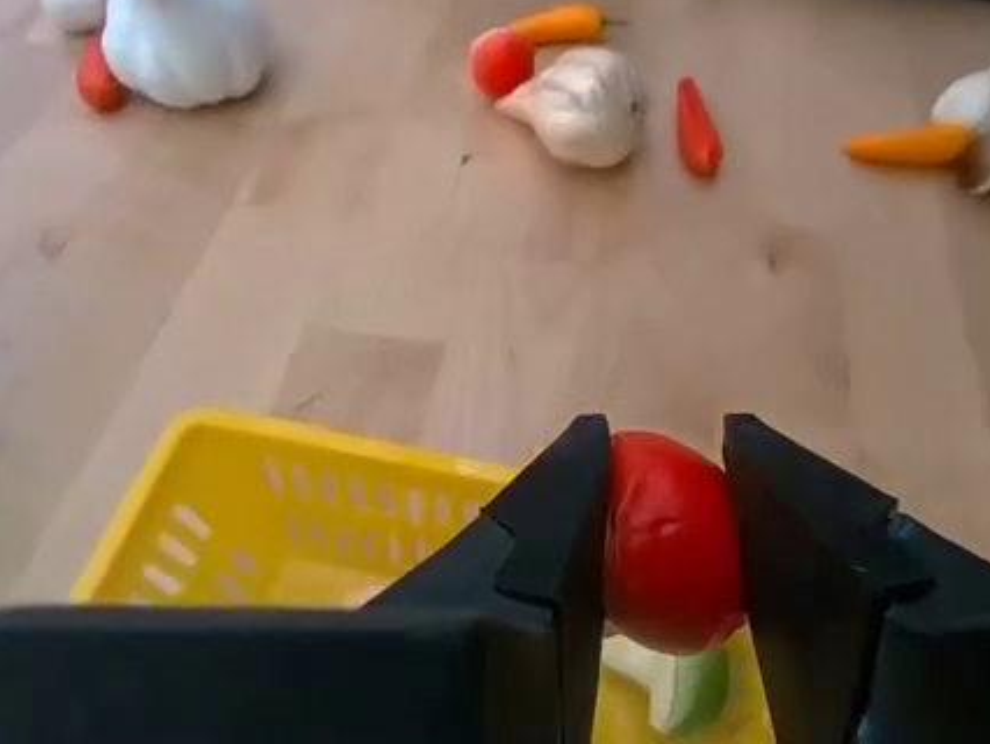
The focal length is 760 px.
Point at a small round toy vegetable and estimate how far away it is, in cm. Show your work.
Pixel: (500, 56)
Edges: (501, 29), (501, 96)
Apparent span = 96 - 29 = 67 px
Real span ≈ 3.0 cm
Distance from the camera = focal length × real span / apparent span = 760 × 3.0 / 67 = 34.0 cm
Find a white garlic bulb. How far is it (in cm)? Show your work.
Pixel: (582, 103)
Edges: (549, 66), (619, 162)
Apparent span = √((619 - 549)² + (162 - 66)²) = 119 px
Real span ≈ 4.5 cm
Distance from the camera = focal length × real span / apparent span = 760 × 4.5 / 119 = 28.7 cm
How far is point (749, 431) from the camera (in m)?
0.10
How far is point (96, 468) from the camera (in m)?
0.22
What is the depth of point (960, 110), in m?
0.33
